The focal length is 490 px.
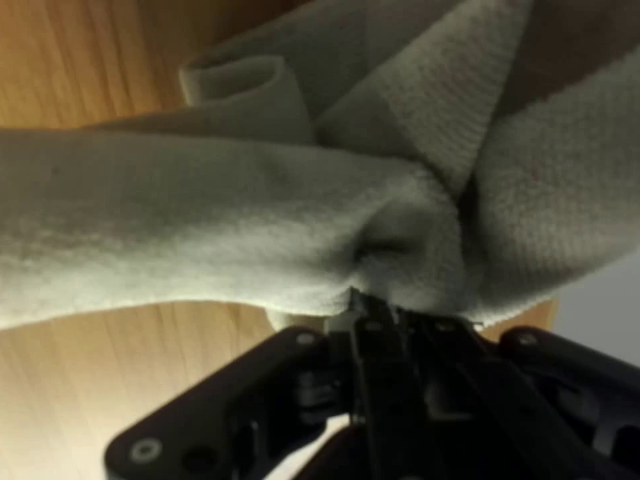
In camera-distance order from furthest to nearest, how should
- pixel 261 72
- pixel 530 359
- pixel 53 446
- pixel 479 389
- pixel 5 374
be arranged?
pixel 53 446, pixel 5 374, pixel 261 72, pixel 530 359, pixel 479 389

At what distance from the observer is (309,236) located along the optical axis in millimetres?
129

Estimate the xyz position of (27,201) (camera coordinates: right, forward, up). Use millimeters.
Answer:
(-64, 103, 9)

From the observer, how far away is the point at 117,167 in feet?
0.371

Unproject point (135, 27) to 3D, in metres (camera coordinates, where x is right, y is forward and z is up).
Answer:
(-0.051, 0.133, 0.059)

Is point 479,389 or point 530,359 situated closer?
point 479,389

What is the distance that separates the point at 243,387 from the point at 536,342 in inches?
2.80

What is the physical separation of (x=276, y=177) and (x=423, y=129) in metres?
0.041

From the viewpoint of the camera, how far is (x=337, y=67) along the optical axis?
0.479ft

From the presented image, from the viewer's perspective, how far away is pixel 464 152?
0.133 meters

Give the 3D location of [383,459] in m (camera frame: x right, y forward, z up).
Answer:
(0.010, 0.075, -0.034)

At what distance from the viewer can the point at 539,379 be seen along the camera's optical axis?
11.6cm

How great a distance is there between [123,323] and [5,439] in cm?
8.2

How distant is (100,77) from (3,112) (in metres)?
0.030

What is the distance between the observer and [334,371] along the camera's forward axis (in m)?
0.122

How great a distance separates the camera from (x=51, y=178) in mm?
107

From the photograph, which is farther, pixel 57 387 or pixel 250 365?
pixel 57 387

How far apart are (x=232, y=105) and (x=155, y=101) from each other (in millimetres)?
28

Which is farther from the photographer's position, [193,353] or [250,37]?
[193,353]

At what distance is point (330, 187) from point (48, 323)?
0.399 ft

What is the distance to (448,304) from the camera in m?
0.142

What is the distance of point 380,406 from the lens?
91 mm

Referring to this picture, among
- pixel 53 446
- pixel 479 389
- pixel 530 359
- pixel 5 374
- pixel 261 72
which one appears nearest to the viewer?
pixel 479 389
